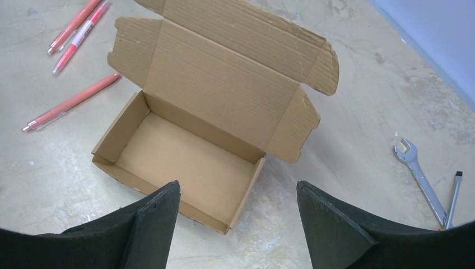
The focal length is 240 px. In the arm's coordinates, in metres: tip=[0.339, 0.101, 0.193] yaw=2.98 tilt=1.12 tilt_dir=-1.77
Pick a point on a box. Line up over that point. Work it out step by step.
Box: pixel (220, 60)
Where the gripper would land: (227, 218)
Offset right in the image ~ -0.013 m
Offset up in the image ~ 0.163 m
Image right, in the arm's axes = (cos(yaw), sin(yaw)) = (cos(2.98), sin(2.98)) = (-0.987, 0.161)
Image up, in the arm's axes = (-sin(yaw), cos(yaw)) = (-0.161, -0.987)
Move = offset right * image right + offset up * image up = -0.013 * (-0.987, 0.161) + 0.163 * (-0.161, -0.987) = (-0.013, -0.163) m
Target = tip + move = (0.339, 0.101) + (-0.013, -0.163) = (0.326, -0.062) m
Distance to move = sqrt((-0.013)**2 + (-0.163)**2) = 0.164 m
Lined up before moving (within 0.02 m)? 0.164 >= 0.02, so no
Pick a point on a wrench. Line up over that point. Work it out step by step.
Wrench: pixel (406, 157)
Where the gripper would land: (227, 218)
Offset right in the image ~ 0.261 m
Offset up in the image ~ 0.082 m
Image right, in the arm's axes = (cos(yaw), sin(yaw)) = (cos(2.98), sin(2.98)) = (-0.987, 0.161)
Image up, in the arm's axes = (-sin(yaw), cos(yaw)) = (-0.161, -0.987)
Move = offset right * image right + offset up * image up = 0.261 * (-0.987, 0.161) + 0.082 * (-0.161, -0.987) = (-0.271, -0.039) m
Target = tip + move = (0.339, 0.101) + (-0.271, -0.039) = (0.068, 0.062) m
Distance to move = sqrt((-0.271)**2 + (-0.039)**2) = 0.274 m
Lined up before moving (within 0.02 m)? 0.274 >= 0.02, so no
